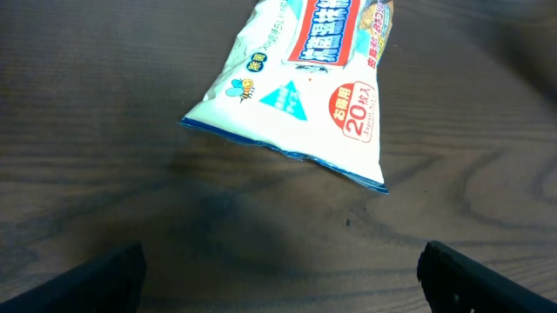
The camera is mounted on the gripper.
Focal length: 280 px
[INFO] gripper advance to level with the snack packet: 10.9 centimeters
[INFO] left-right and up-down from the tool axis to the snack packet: 0.8 centimeters to the right / 2.4 centimeters up
